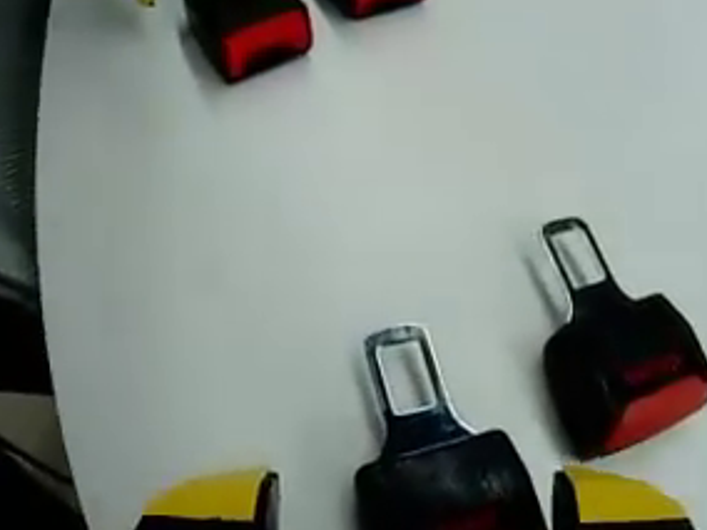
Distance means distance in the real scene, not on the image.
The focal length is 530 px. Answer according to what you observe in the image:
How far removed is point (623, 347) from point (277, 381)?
0.378 ft

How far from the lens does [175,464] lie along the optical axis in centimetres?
16.0

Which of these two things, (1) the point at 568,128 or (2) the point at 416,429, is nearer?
(2) the point at 416,429

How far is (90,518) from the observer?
0.15 metres

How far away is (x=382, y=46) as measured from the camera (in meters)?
0.26

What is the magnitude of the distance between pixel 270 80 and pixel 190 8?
0.226 feet

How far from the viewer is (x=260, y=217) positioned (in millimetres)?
208

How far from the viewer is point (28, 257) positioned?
20.5 centimetres

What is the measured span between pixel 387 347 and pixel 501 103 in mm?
138

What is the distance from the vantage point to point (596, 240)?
20.3cm

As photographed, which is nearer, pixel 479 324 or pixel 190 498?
pixel 190 498

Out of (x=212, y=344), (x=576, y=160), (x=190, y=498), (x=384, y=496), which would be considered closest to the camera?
(x=190, y=498)

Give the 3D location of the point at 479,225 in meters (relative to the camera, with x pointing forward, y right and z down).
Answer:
(0.206, 0.050, -0.016)

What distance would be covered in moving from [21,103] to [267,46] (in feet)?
0.51

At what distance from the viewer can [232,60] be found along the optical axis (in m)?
0.23

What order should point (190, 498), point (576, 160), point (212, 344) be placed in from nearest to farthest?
point (190, 498) < point (212, 344) < point (576, 160)

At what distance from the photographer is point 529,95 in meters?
0.25

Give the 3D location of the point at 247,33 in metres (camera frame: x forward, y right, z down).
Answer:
(0.227, -0.051, -0.108)

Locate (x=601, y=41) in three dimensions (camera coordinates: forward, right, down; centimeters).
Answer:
(27.7, 15.0, -13.8)

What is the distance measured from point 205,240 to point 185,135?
0.197ft

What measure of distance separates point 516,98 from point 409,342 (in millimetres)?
142

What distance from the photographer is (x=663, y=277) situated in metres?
0.20

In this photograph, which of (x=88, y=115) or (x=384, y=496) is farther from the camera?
(x=88, y=115)
